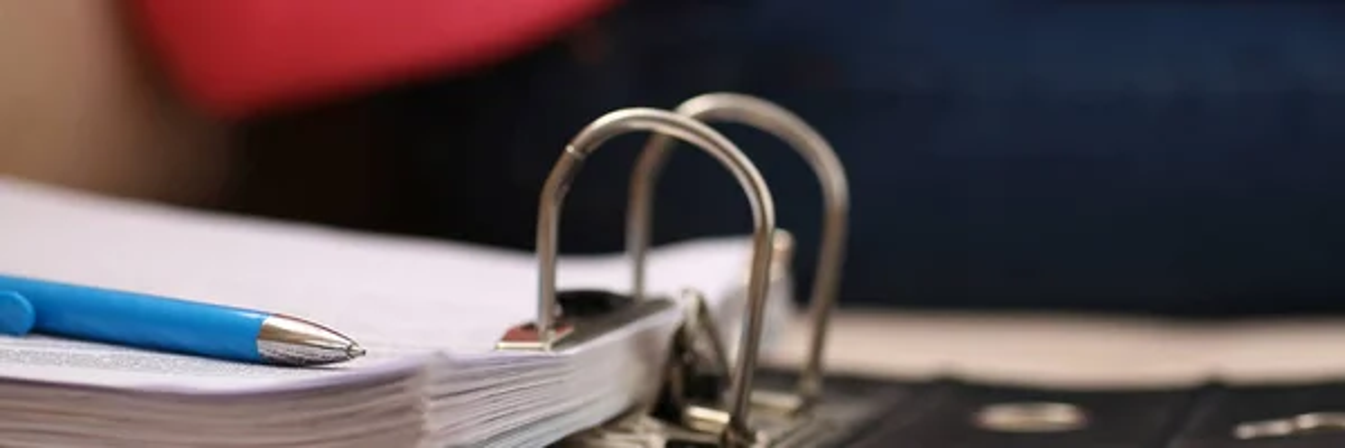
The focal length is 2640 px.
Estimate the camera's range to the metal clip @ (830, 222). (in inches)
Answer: 22.7in
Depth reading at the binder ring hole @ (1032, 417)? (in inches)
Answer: 21.9in
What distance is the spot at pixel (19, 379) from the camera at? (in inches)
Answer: 17.0in
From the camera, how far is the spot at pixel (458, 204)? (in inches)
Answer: 28.3in
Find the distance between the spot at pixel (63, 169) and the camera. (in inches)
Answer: 25.2in
